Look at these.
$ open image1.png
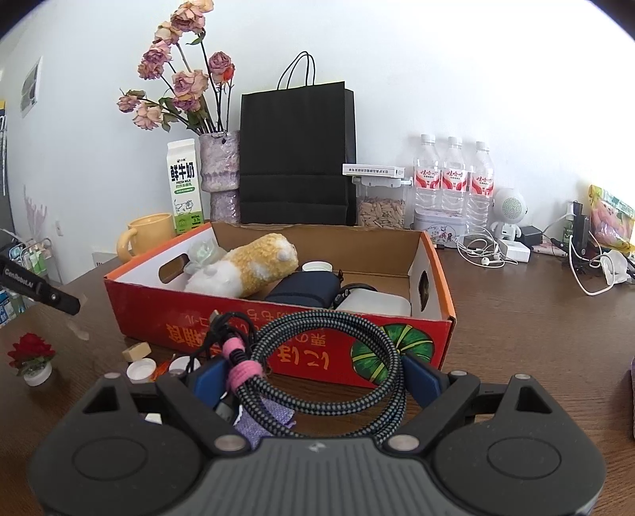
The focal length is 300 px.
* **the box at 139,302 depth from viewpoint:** 24 cm
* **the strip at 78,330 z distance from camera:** 29 cm
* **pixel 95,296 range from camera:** 37 cm
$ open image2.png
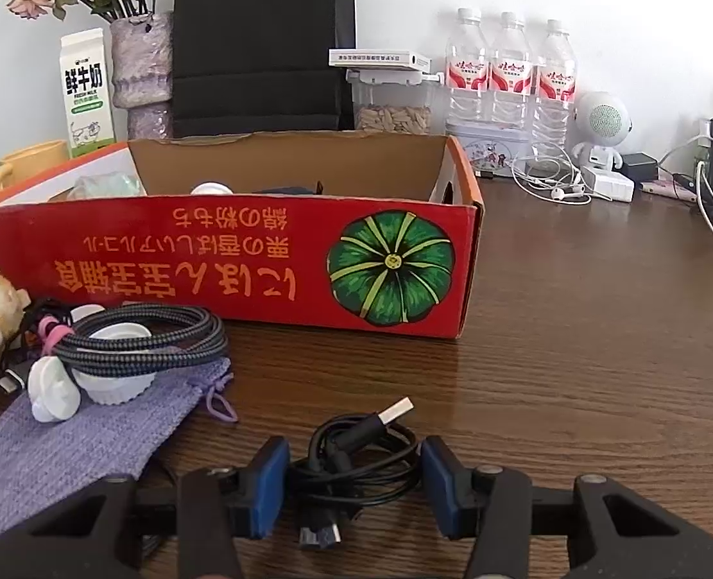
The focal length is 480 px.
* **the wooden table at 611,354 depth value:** 23 cm
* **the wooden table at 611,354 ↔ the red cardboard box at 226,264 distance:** 21 cm
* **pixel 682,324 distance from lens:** 26 cm
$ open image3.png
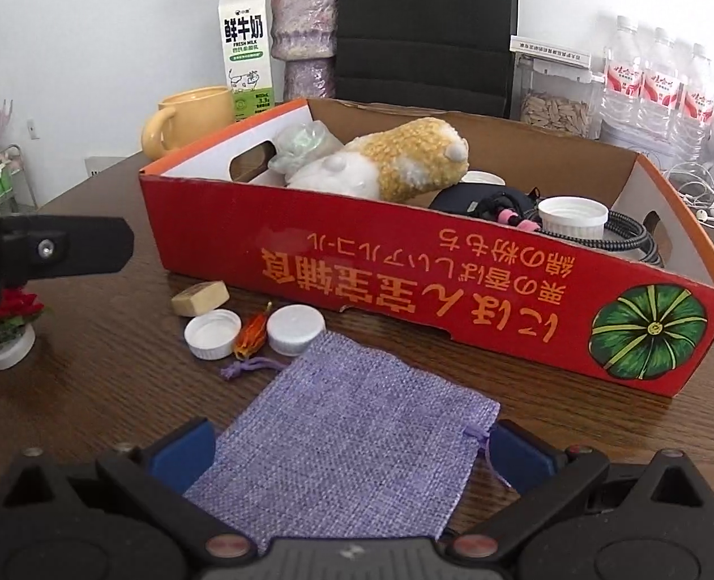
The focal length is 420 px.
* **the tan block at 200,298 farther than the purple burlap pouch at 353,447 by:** 5 cm
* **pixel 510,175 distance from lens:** 36 cm
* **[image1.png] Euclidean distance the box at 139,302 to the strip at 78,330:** 16 cm
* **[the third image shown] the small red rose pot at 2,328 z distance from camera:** 18 cm
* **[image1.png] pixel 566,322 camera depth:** 29 cm
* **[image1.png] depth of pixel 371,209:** 57 cm
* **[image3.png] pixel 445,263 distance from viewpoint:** 18 cm
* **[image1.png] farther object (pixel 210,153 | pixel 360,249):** pixel 210,153
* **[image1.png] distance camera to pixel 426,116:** 55 cm
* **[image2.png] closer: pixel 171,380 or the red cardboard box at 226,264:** pixel 171,380
